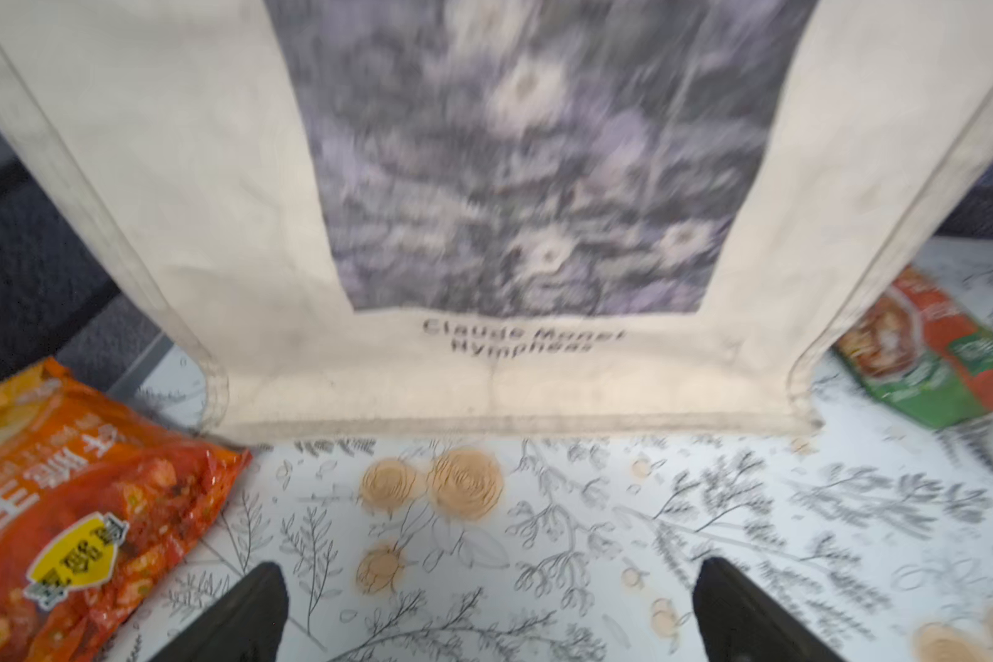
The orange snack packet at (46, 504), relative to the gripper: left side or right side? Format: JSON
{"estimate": "left"}
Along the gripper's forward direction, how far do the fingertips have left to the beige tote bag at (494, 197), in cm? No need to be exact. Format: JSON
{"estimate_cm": 10}
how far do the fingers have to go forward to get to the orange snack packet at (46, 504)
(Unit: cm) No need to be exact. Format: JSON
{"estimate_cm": 6}
